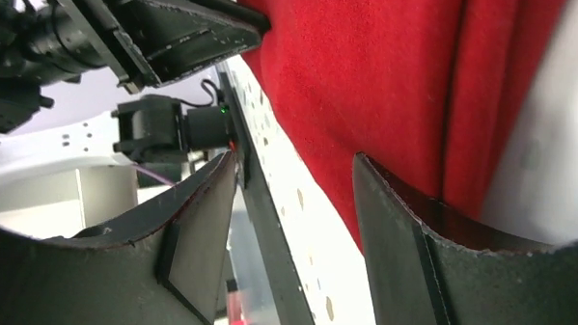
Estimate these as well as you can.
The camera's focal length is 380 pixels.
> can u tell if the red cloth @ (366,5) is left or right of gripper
Right.
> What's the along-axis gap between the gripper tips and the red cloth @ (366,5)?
0.021 m ahead.
